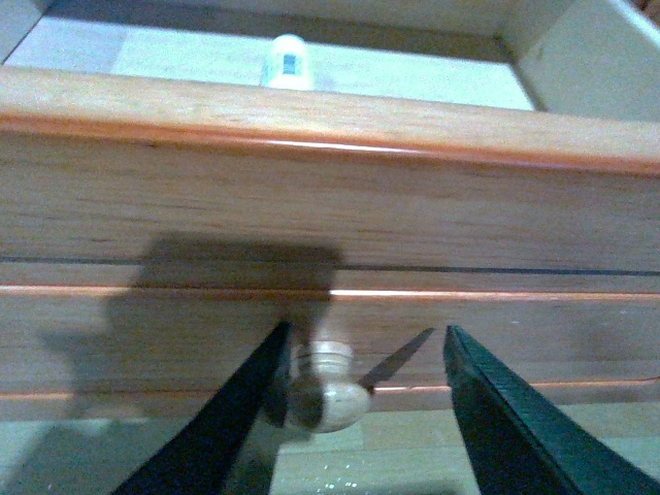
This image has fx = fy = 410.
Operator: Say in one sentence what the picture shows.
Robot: A close-up of the front of a piece of wooden furniture, with a shiny rounded knob low down and dark gripper fingers reaching in from the bottom edge.
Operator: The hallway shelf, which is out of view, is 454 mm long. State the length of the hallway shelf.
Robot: The hallway shelf is 454 mm long.
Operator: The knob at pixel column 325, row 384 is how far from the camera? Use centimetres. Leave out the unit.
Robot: 10.5
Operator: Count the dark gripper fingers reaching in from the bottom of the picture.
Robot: Two fingers
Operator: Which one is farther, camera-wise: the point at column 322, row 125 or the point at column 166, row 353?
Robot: point at column 166, row 353
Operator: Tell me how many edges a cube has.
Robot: A cube has twelve edges.
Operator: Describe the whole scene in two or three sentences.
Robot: Wooden panels with reddish-brown edges run across the picture, with a pale surface above them and a small white and pale blue object standing near the top. Two dark gripper fingers come in from the bottom, close to a shiny rounded knob. A soft dark shadow falls across the wood on the left.
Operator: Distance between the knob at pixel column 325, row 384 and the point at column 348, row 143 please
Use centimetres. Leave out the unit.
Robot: 6.5
